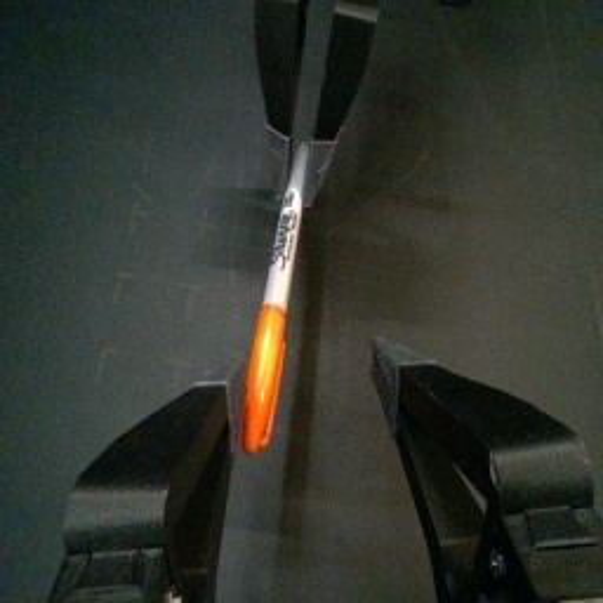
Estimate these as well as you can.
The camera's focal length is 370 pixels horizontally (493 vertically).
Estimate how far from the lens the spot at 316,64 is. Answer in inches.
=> Approximately 12.2 inches.
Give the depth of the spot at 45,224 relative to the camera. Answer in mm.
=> Maybe 256 millimetres.
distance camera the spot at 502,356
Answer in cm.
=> The spot at 502,356 sits about 24.8 centimetres away.
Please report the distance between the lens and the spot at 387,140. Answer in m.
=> Looks like 0.294 metres.
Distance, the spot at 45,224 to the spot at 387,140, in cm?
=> I'd say 25.8 centimetres.
